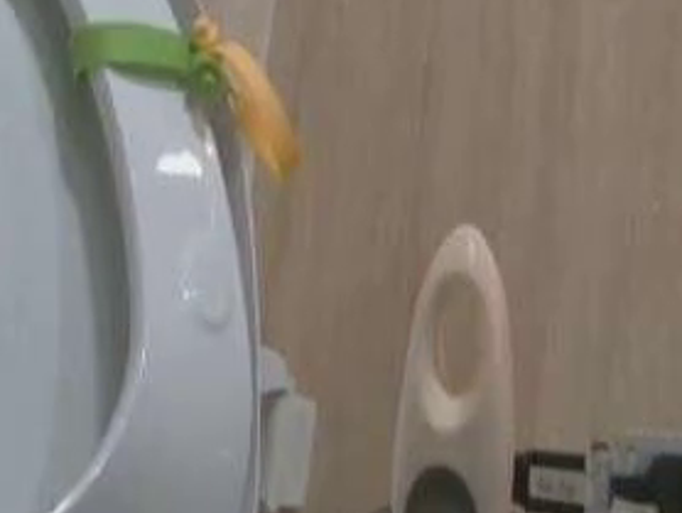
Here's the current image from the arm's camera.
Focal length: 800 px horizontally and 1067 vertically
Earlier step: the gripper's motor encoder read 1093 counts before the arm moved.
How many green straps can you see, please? There is one green strap.
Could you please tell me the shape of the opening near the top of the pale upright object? The opening is oval.
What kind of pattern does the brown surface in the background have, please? A streaky, wood-like grain
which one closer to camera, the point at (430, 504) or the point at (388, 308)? point at (430, 504)
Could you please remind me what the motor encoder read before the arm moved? 1093 counts
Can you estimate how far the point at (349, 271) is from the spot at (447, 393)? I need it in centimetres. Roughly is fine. 72
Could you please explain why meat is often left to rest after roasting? Resting lets the juices settle back through the meat, so it stays moist when sliced.
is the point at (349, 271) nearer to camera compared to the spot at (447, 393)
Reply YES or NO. NO.
